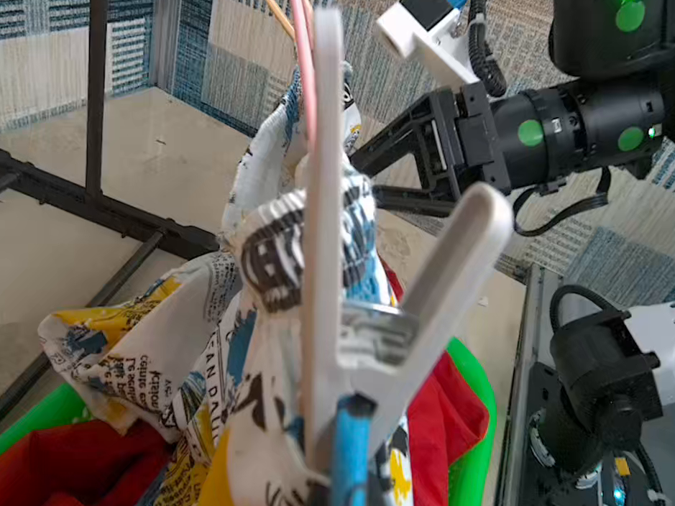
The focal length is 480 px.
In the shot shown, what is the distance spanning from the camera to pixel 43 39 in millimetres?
680

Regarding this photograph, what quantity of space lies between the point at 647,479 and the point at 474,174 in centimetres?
37.9

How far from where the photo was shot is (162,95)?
2.417 feet

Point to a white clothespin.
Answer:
(323, 293)

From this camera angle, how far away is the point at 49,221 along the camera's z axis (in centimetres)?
51.3

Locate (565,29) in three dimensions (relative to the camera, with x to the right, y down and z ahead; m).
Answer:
(0.129, -0.119, 0.255)

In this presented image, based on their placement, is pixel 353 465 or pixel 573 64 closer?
pixel 353 465

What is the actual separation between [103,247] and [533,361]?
1.580 ft

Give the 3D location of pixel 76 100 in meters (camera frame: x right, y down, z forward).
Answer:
(-0.375, -0.209, 0.683)

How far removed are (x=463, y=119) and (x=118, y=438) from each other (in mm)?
269

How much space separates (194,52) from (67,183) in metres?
0.405

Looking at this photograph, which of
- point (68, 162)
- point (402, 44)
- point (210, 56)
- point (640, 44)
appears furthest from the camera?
point (210, 56)

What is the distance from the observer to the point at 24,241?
0.487 meters

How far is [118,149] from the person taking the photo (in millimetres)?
618

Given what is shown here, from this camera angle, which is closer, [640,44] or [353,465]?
[353,465]

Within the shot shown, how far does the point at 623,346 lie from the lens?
41.2 cm

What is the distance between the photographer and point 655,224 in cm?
66.0

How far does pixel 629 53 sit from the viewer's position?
0.249m
